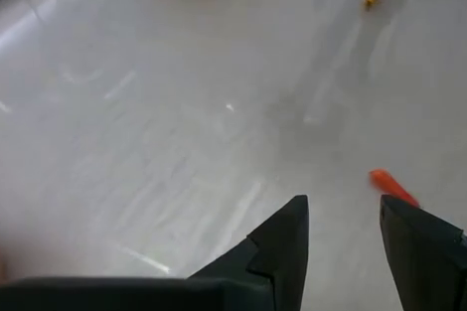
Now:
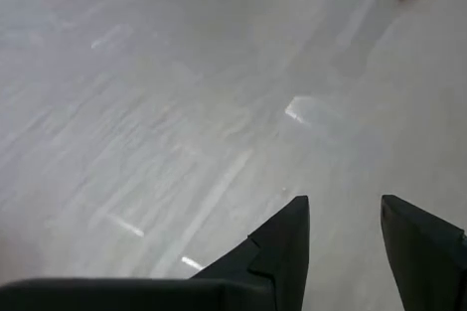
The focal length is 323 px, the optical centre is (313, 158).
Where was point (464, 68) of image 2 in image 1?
[430, 61]
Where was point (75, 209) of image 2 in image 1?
[106, 212]
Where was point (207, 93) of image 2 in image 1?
[206, 109]
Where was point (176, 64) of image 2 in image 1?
[178, 88]
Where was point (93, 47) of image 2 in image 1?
[110, 83]
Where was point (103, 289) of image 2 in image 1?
on the gripper
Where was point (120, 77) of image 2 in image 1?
[134, 104]
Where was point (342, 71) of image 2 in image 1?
[320, 76]
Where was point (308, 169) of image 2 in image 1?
[298, 161]
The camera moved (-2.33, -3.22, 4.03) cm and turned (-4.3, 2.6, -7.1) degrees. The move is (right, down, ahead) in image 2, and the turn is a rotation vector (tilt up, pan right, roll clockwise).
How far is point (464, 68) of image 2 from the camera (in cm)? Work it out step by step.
Match in image 1: (430, 61)
Lens distortion: small
Without the rotation = (430, 61) rotated by (4.3, -2.6, 7.1) degrees = (429, 50)
Parallax in x = 429 - 464 = -35 px
Pixels from centre = 429 - 313 = 116 px
Depth = (focal length * move right - pixels from centre * move ahead) / parallax = (323 * (-2.33) - 116 * 4.03) / (-35) = (-752.59 - 467.48) / (-35) = -1220.07 / (-35) = 34.9 cm
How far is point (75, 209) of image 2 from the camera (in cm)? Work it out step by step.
Match in image 1: (106, 212)
Lens distortion: small
Without the rotation = (106, 212) rotated by (4.3, -2.6, 7.1) degrees = (82, 161)
Parallax in y = 161 - 209 = -48 px
Pixels from centre = 161 - 158 = 3 px
Depth = (focal length * move down - pixels from centre * move ahead) / parallax = (323 * (-3.22) - 3 * 4.03) / (-48) = (-1040.06 - 12.09) / (-48) = -1052.15 / (-48) = 21.9 cm
